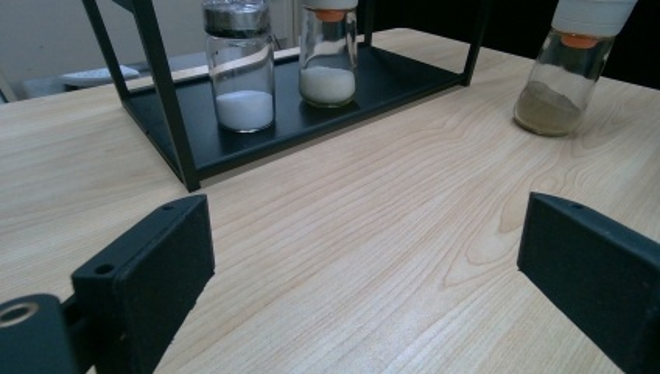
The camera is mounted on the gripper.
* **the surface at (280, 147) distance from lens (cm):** 34.3
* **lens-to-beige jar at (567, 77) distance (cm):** 34.8
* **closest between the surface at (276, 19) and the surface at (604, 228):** surface at (604, 228)
